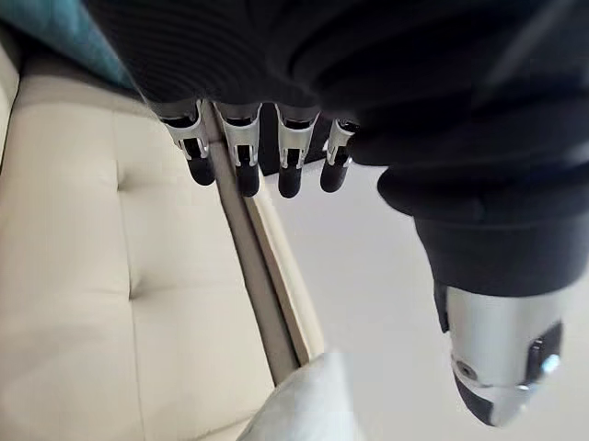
(1) Range to the surface at (x=251, y=181)? Give it in centimeters.
Solution: ~19.8 centimetres.
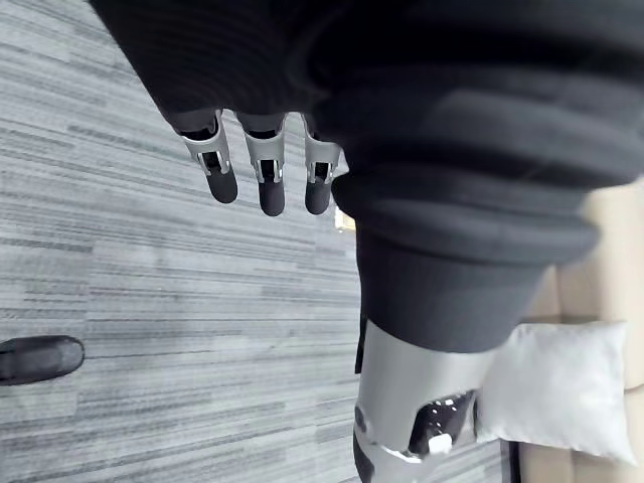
(2) Range to the white cushion seen at (x=564, y=392)? Give it in centimeters.
Solution: ~94.7 centimetres.
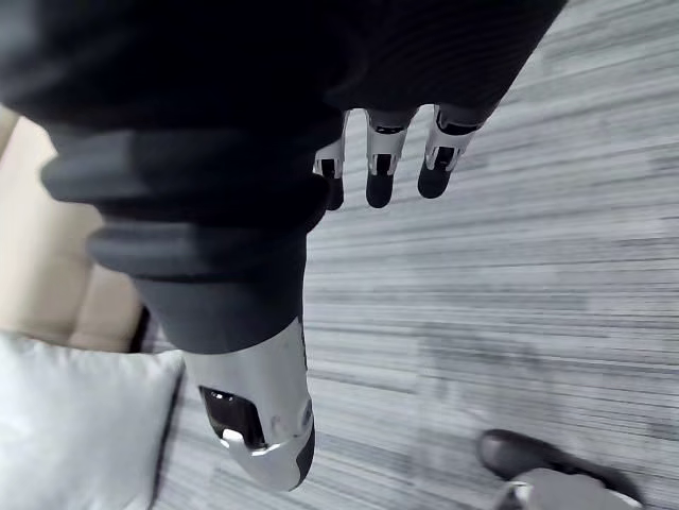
(3) Range to the surface at (x=427, y=328)? Give it in centimeters.
Solution: ~58.8 centimetres.
